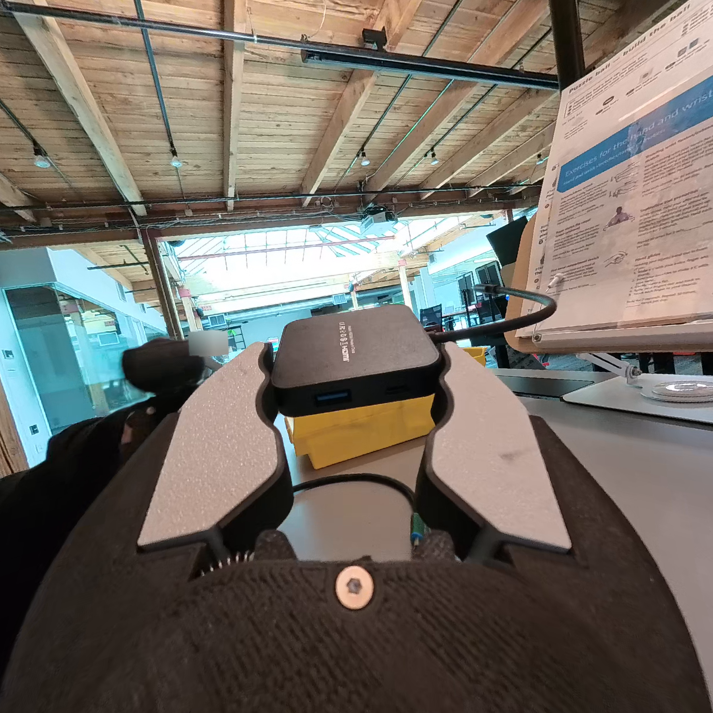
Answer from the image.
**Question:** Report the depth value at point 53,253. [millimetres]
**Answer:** That's 4418 millimetres.

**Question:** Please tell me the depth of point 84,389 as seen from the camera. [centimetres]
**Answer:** About 462.9 centimetres.

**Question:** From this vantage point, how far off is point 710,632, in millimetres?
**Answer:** Maybe 140 millimetres.

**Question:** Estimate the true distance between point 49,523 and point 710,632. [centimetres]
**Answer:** I get 46.8 centimetres.

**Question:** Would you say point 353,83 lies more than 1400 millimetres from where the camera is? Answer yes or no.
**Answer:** yes

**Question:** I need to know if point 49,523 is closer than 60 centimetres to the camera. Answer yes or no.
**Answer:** yes

